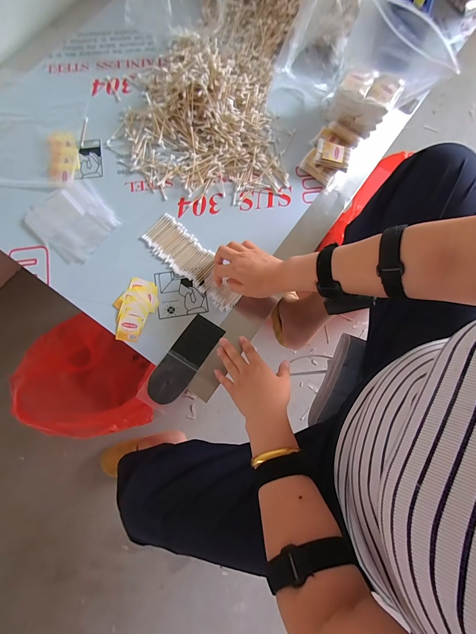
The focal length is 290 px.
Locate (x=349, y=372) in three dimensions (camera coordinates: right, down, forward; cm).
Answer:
(20.6, 10.3, 53.4)

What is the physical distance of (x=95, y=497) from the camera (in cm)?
86.9

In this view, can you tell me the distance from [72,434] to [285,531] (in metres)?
0.604

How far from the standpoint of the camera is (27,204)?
569mm

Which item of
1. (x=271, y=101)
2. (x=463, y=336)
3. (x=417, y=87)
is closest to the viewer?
(x=463, y=336)

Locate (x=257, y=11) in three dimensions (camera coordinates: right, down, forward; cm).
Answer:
(4.7, -73.8, 69.6)

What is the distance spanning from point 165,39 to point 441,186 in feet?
2.177

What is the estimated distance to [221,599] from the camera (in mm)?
812

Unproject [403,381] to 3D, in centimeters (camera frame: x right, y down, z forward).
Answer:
(17.4, 6.8, 30.4)

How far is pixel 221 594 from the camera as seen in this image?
816 mm

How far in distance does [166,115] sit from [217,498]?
71.4 cm

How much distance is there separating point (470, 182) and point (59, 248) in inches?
27.07

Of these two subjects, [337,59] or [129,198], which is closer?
[129,198]

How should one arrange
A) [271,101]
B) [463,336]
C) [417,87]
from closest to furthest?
[463,336], [417,87], [271,101]

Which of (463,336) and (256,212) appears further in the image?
(256,212)

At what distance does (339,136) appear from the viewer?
2.012ft

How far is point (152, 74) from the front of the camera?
641mm

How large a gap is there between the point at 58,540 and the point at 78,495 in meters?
0.114

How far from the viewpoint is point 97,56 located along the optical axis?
2.164ft

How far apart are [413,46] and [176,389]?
66.5 cm

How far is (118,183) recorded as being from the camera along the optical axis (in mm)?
587

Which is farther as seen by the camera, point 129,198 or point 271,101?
point 271,101

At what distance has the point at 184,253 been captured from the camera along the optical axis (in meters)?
0.560
